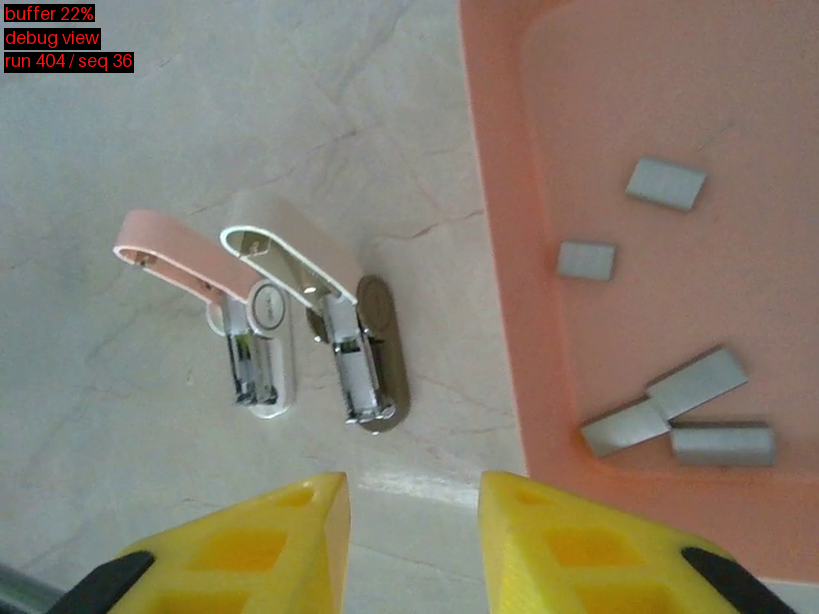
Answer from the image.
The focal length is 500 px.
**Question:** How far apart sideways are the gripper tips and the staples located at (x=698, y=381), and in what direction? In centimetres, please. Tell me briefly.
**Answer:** 9.3 cm to the right, roughly.

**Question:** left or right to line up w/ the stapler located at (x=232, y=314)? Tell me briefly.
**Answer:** The answer is left.

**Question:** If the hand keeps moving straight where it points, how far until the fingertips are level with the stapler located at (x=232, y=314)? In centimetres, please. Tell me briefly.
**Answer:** Something like 13.5 cm.

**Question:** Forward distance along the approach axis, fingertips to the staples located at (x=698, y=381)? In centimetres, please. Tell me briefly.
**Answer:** 6.6 cm ahead.

